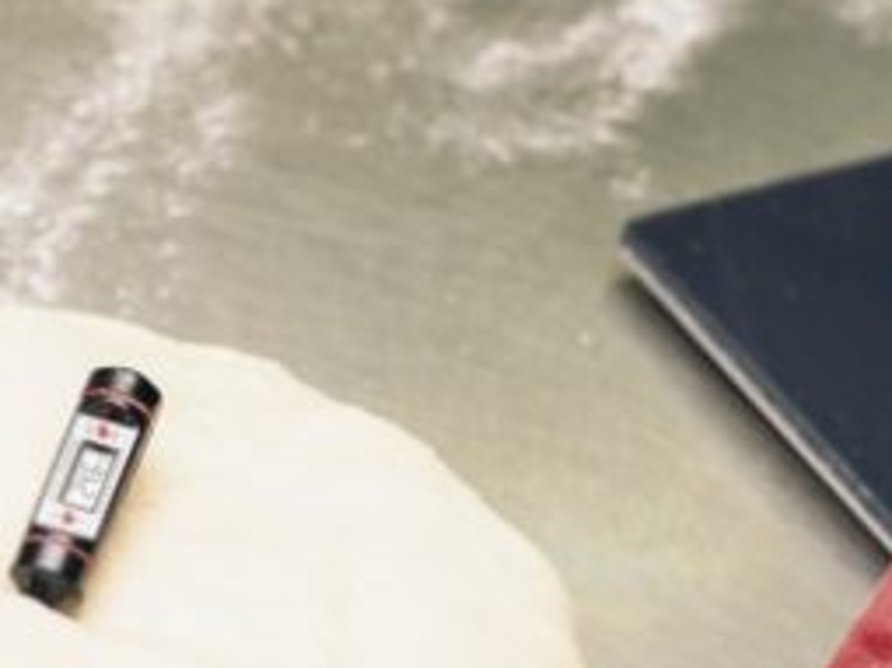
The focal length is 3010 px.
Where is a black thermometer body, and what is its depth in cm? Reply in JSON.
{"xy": [85, 484], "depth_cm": 90.6}
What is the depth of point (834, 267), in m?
1.123
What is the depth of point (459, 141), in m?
1.181
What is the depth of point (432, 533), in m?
0.946
